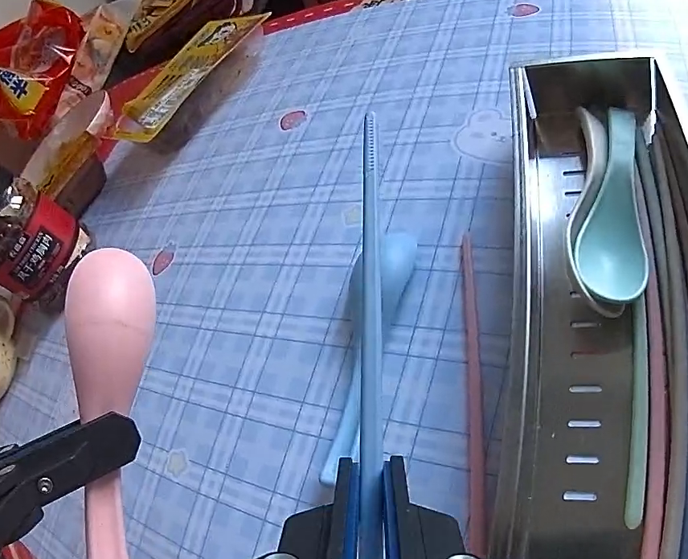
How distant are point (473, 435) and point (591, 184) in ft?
0.454

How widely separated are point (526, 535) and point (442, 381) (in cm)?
8.4

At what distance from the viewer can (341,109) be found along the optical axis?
1.273 ft

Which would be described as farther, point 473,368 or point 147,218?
point 147,218

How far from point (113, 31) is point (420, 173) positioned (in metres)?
0.790

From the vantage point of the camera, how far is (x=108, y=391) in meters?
0.158

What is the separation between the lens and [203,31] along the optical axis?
1.773 ft

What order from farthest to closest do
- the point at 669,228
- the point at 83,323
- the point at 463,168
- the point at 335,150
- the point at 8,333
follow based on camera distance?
the point at 8,333
the point at 335,150
the point at 463,168
the point at 669,228
the point at 83,323

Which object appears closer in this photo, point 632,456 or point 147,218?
point 632,456

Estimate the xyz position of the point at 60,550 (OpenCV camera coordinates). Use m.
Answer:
(-0.218, 0.194, 0.285)

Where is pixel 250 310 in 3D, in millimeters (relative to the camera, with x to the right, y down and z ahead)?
(-60, 19, 313)

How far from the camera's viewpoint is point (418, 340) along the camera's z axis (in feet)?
0.812

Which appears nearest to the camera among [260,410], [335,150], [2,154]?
[260,410]

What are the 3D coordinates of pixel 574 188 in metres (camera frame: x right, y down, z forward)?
(0.127, -0.054, 0.252)

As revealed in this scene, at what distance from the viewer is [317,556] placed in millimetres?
80

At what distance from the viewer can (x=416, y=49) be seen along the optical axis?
0.393m

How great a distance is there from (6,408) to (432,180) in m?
0.462

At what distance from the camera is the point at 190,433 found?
0.927ft

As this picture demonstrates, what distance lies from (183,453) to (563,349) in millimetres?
224

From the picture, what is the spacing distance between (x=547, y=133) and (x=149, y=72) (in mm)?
651

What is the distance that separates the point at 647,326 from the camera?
192 millimetres

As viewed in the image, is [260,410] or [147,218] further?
[147,218]

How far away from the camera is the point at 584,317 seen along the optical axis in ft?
0.695
